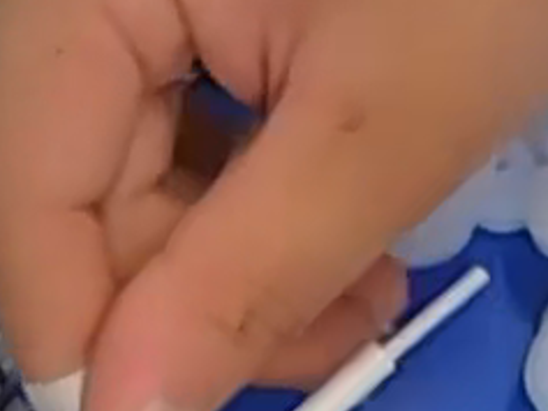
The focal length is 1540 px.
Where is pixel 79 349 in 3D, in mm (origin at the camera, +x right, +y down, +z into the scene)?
(-27, 20, 215)

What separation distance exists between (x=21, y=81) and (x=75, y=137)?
0.01 metres

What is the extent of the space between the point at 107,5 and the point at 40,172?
0.96 inches

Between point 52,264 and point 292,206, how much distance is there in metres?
0.03

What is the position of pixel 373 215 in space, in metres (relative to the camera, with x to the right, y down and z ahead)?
(0.013, 0.001, 0.211)

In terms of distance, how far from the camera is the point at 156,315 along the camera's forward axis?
208 millimetres

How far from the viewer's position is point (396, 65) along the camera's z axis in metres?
0.21

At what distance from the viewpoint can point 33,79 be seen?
0.20 meters

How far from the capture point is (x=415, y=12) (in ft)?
0.69

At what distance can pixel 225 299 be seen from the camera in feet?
0.68

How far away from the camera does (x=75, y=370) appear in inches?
8.49

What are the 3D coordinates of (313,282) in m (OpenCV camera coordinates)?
(0.005, 0.010, 0.211)

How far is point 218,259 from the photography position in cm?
20.9

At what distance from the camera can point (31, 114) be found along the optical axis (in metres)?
0.21

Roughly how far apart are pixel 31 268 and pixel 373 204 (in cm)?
4.8

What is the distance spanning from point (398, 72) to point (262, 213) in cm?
2.6

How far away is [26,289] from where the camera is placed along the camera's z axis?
0.698 feet
